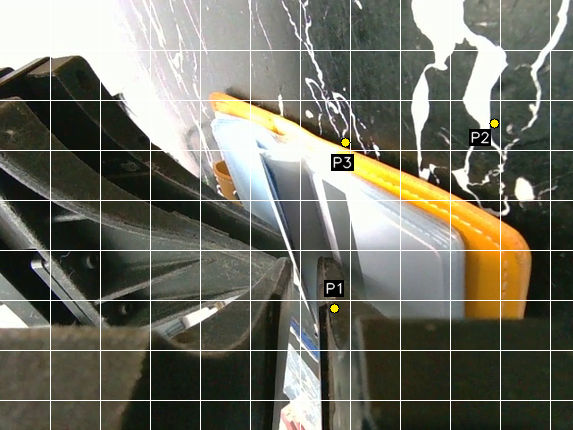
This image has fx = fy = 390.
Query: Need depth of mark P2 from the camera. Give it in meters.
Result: 0.066 m
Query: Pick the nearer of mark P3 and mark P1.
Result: mark P1
